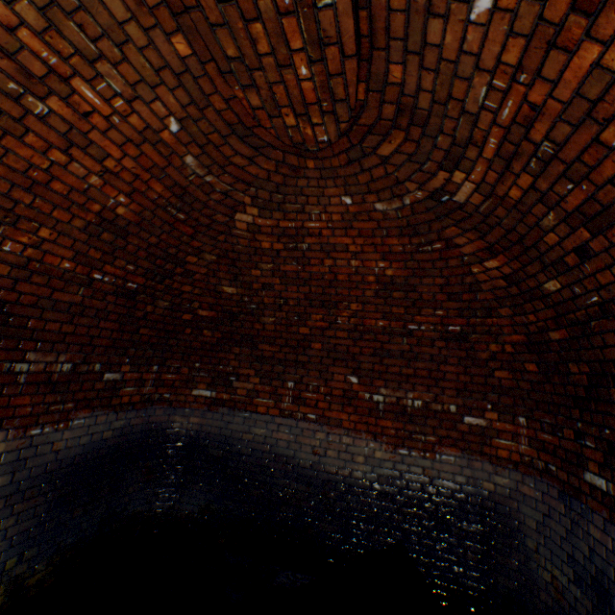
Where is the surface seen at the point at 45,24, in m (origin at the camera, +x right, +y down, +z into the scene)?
(-1.31, -1.42, 1.54)

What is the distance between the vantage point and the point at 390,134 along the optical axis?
2.22 metres

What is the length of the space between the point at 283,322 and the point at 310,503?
225cm

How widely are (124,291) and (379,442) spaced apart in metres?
3.35

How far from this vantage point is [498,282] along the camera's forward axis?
291 centimetres

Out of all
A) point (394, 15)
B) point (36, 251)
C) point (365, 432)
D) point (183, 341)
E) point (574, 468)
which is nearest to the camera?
point (394, 15)

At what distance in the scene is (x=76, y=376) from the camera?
119 inches

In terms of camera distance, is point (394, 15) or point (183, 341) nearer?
point (394, 15)

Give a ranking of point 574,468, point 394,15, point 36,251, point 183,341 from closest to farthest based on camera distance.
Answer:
point 394,15
point 36,251
point 574,468
point 183,341

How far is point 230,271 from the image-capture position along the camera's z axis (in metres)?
3.90

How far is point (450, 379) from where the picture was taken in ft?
11.7

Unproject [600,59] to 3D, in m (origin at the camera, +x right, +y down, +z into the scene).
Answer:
(1.14, -0.97, 1.20)

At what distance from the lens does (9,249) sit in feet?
7.28

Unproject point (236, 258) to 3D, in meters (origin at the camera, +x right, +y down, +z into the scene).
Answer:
(-0.87, -0.60, 3.78)

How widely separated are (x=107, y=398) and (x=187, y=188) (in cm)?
244

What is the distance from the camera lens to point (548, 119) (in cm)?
152

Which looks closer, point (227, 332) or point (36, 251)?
point (36, 251)

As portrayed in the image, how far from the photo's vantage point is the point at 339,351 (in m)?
3.91

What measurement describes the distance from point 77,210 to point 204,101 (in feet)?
4.30

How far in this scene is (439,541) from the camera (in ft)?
11.1

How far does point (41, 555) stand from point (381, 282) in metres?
4.29

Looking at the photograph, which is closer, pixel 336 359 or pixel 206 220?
pixel 206 220

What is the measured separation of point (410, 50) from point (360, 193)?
4.19 feet
